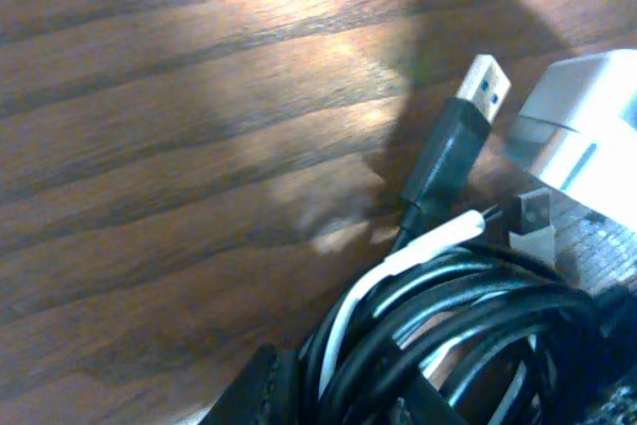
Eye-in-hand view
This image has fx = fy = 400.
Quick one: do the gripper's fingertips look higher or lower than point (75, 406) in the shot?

The gripper's fingertips are higher in the shot.

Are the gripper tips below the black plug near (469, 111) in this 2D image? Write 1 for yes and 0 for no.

1.

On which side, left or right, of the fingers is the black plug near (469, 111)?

The black plug near (469, 111)? right.

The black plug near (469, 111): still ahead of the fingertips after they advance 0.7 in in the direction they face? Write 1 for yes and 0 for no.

1

